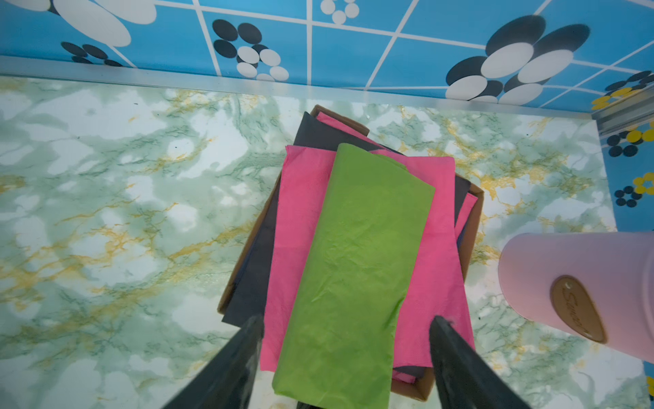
1. Relative to the pink cup, is the gripper positioned on the left or the right in this image?
Left.
2. Determine whether a 0.04 m forward translation of the gripper leaves the fingertips short of the point level with the shallow brown cardboard box seen at (416, 391).
Yes.
3. To get the shallow brown cardboard box seen at (416, 391) over to the pink cup, would it have to go right or left in the image?
Right.
4. Up or down: which image direction moves the gripper away from the shallow brown cardboard box seen at (416, 391)?
Up.
5. Image-space vertical direction of the pink cup relative to the shallow brown cardboard box seen at (416, 391): up or down?
Up.
